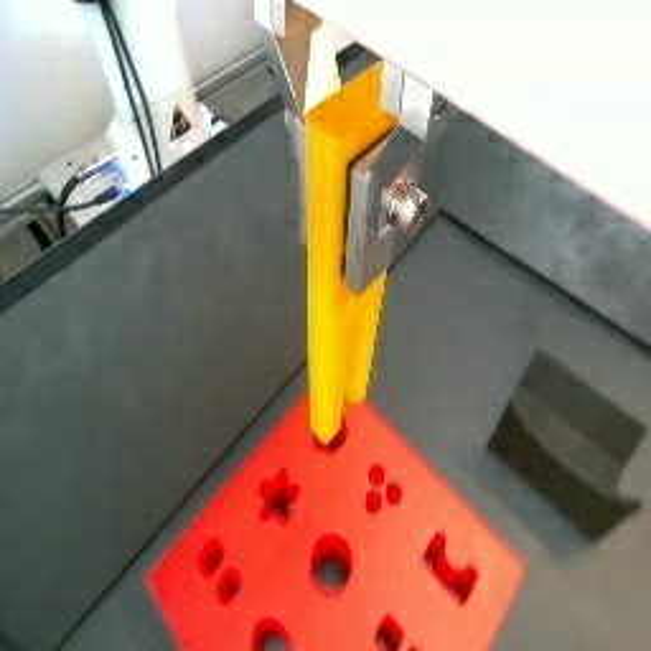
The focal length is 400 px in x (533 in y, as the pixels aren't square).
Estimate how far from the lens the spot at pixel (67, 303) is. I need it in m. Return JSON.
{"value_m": 0.360}
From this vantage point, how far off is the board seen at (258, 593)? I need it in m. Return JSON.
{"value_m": 0.331}
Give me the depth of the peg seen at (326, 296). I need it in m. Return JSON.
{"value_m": 0.155}
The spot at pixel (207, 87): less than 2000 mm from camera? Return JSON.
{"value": true}
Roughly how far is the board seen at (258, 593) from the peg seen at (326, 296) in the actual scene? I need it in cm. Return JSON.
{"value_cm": 25.5}
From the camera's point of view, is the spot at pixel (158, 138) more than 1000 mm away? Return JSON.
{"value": false}
